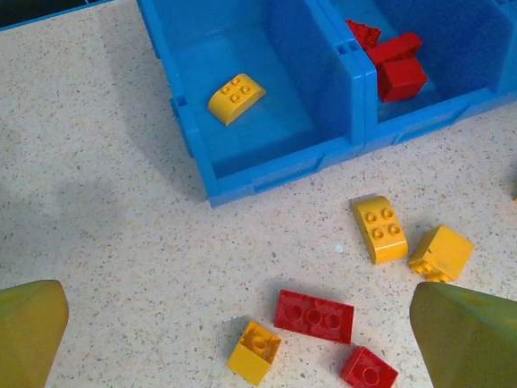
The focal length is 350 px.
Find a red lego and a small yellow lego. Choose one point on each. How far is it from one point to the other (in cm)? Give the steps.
Red lego: pixel (321, 318), depth ≈ 29.3 cm
Small yellow lego: pixel (242, 92), depth ≈ 38.8 cm
Offset in the image plane ≈ 22.2 cm
Depth offset = 38.8 - 29.3 = 9.5 cm
Total distance = √(offset in the image plane² + depth offset²) = √(22.2² + 9.5²) = 24.1 cm
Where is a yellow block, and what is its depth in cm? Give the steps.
Position in the image: (375, 215)
Edge pixels: (369, 199), (392, 259)
Size in the image = √((392 - 369)² + (259 - 199)²) = 64 px
Physical size ≈ 5.9 cm
Depth = focal length · physical size / size in the image = 350 · 5.9 / 64 = 32.3 cm
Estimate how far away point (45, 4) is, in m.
0.491
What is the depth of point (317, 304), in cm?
30.0
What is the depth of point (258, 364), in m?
0.279
